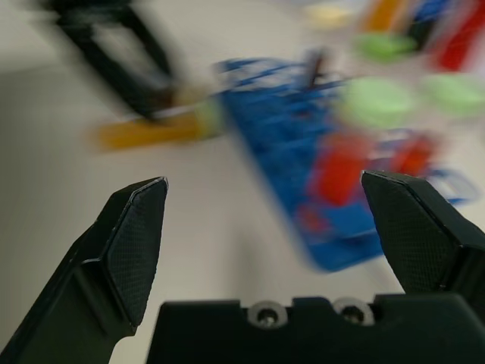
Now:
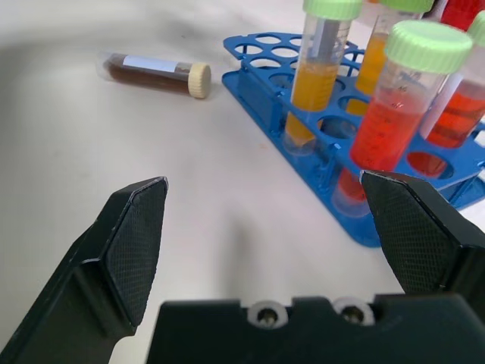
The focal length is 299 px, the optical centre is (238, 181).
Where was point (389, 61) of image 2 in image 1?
[343, 111]
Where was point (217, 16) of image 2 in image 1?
[216, 36]
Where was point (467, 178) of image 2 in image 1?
hidden
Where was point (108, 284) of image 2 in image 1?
on the gripper
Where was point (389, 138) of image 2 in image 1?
[341, 179]
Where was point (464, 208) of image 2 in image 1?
hidden
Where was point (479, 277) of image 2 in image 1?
on the gripper
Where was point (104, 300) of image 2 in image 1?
on the gripper
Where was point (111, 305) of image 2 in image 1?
on the gripper
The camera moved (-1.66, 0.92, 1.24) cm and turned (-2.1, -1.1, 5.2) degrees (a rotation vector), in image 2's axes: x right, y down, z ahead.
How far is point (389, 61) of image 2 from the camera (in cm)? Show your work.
Match in image 1: (343, 111)
Lens distortion: small
With the camera's turn undone = (343, 111) rotated by (2.1, 1.1, -5.2) degrees = (343, 89)
Shift in x = 343 − 389 = -46 px
Pixels from centre = 343 − 238 = 105 px
Depth = (focal length × move right − pixels from centre × move ahead) ÷ shift = (299 × (-1.66) − 105 × 1.24) ÷ (-46) = (-496.34 − 130.2) ÷ (-46) = -626.54 ÷ (-46) = 13.6 cm
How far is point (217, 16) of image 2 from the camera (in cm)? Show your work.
Match in image 1: (216, 36)
Lens distortion: small
With the camera's turn undone = (216, 36) rotated by (2.1, 1.1, -5.2) degrees = (208, 25)
Shift in x = 208 − 217 = -9 px, too small to triangulate
Depth ≈ 46.1 cm
